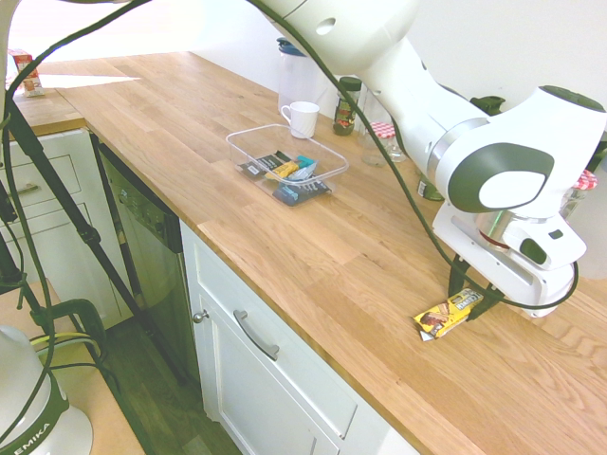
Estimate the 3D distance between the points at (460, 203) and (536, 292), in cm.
17.4
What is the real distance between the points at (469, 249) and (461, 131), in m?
0.215
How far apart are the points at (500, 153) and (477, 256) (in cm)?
21.3
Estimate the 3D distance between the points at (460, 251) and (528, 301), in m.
0.114
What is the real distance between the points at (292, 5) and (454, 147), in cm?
21.9
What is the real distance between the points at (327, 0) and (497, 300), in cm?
46.2
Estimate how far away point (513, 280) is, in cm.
47.8
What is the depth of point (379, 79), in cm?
39.0
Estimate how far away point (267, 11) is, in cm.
26.2
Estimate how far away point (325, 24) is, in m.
0.242
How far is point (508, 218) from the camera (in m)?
0.437
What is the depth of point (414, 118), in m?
0.437
